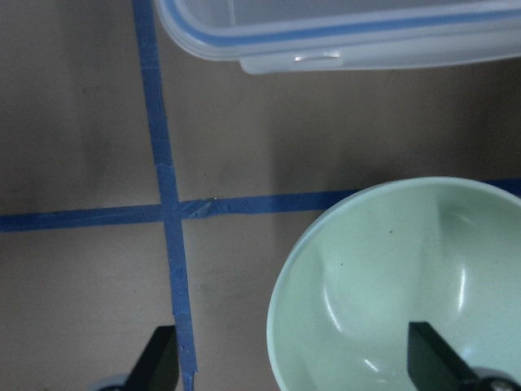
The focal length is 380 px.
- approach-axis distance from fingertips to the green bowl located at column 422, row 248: 0.05 m
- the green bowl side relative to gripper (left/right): Right
